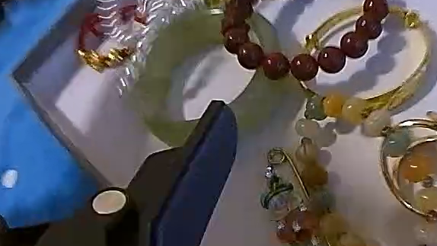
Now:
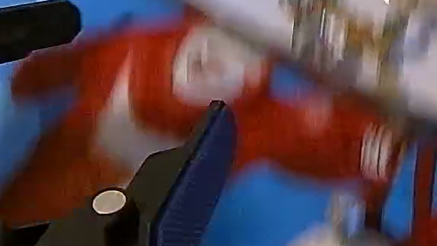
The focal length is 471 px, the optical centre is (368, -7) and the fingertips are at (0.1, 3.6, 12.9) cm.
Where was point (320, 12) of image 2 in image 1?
[317, 242]
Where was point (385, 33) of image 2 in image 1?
out of view
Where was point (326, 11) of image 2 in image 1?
[323, 242]
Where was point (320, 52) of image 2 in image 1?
out of view
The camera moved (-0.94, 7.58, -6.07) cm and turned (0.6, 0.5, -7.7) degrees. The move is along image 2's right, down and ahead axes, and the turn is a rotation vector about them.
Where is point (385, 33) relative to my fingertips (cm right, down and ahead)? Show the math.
Same point in image 1: out of view, so can't triangulate
Estimated depth ~ 19.5 cm
Right of the camera = (x - centre x) * depth / focal length = (385 - 368) * 19.5 / 471 = 0.7 cm
Down from the camera = (y - centre y) * depth / focal length = (33 - (-7)) * 19.5 / 471 = 1.7 cm
From the fingertips = (right, down, depth) - fingertips = (0.7, 1.7, 19.5) - (0.1, 3.6, 12.9) = (0.6, -1.9, 6.6) cm
Is that point where the fingertips would close? no
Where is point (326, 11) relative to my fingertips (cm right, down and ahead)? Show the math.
Same point in image 1: (323, 242)
Lens distortion: too large to triangulate
Estimated depth ~ 21.5 cm
Right of the camera = (x - centre x) * depth / focal length = (326 - 368) * 21.5 / 471 = -1.9 cm
Down from the camera = (y - centre y) * depth / focal length = (11 - (-7)) * 21.5 / 471 = 0.8 cm
From the fingertips = (right, down, depth) - fingertips = (-1.9, 0.8, 21.5) - (0.1, 3.6, 12.9) = (-2.0, -2.8, 8.6) cm
Is that point where the fingertips would close? no
